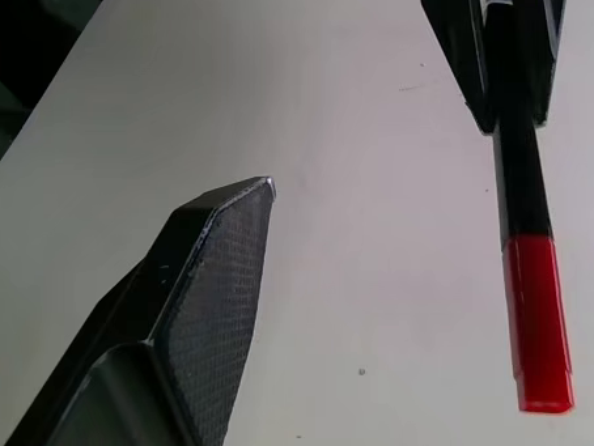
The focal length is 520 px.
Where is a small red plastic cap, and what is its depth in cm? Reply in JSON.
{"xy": [530, 270], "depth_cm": 11.1}
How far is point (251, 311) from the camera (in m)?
0.089
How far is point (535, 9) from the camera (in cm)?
12.9
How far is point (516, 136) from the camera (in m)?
0.125
